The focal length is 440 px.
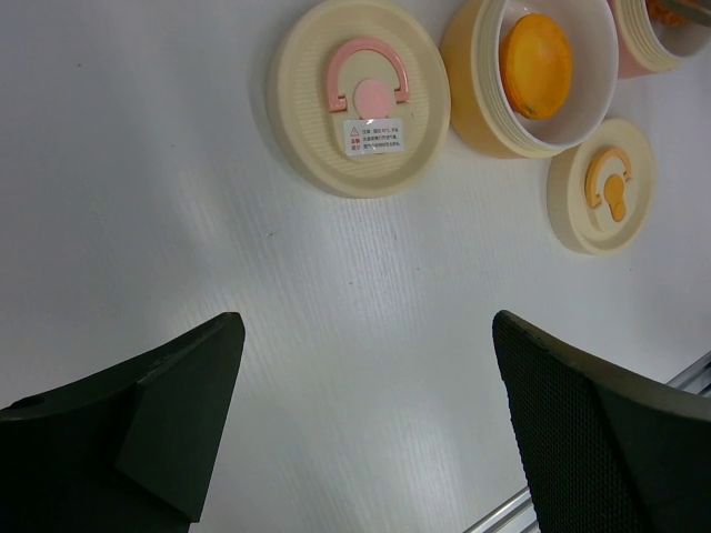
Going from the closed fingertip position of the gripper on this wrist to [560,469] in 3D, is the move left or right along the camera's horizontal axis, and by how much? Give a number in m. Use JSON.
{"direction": "right", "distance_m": 0.044}

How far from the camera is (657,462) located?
6.4 cm

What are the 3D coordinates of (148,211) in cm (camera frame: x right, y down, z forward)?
(-11.1, -2.9, 22.5)

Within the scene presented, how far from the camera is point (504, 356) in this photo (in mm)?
137

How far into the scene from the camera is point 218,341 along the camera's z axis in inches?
5.00

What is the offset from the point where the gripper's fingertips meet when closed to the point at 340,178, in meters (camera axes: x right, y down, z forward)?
(-0.013, -0.072, 0.108)

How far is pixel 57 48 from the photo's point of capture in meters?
0.197

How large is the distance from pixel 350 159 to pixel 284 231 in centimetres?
5.8

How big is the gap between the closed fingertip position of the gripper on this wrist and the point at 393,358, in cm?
16.8

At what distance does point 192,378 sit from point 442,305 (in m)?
0.236

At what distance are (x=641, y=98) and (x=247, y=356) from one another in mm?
402

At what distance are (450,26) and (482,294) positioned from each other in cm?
19.1

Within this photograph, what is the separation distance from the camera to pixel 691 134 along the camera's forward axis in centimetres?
43.0

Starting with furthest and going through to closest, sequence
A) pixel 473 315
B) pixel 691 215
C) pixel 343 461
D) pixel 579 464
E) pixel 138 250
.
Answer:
pixel 691 215
pixel 473 315
pixel 343 461
pixel 138 250
pixel 579 464

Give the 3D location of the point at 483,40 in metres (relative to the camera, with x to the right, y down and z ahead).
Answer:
(0.071, -0.132, 0.250)

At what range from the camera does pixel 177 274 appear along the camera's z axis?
23.6 centimetres

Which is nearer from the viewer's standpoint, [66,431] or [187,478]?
[66,431]

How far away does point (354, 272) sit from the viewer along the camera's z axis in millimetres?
285

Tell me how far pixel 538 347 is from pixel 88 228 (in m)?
0.212

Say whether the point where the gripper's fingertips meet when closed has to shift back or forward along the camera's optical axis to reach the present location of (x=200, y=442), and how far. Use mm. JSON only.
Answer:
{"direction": "back", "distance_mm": 36}

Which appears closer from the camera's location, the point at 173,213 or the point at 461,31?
the point at 173,213

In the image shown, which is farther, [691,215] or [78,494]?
[691,215]

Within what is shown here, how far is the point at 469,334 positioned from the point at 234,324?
0.235 m

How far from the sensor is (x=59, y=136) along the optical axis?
20.3 cm

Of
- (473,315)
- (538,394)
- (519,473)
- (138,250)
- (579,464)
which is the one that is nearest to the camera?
(579,464)

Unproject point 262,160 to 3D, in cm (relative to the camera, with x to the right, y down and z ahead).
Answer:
(-5.6, -6.1, 24.7)

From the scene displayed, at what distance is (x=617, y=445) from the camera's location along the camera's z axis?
0.244 ft
